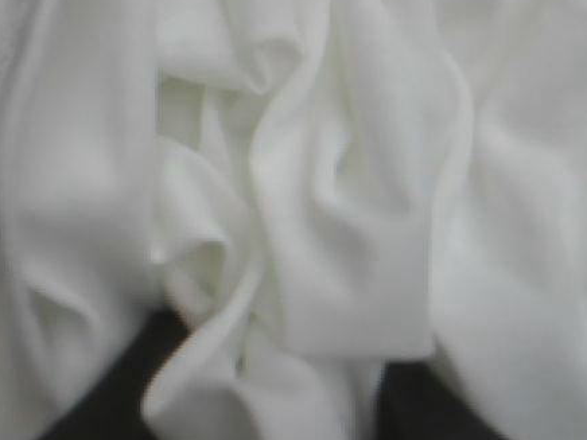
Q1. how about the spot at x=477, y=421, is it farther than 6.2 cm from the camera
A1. yes

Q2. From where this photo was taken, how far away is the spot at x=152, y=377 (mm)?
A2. Around 92 mm.

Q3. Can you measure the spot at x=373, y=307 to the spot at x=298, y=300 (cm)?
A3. About 1.0 cm, straight-line.

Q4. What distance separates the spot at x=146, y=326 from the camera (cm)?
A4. The spot at x=146, y=326 sits about 11.0 cm away.

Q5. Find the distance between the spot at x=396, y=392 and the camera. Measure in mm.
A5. It's about 90 mm away.

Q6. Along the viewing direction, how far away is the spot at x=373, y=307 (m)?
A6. 0.088 m.

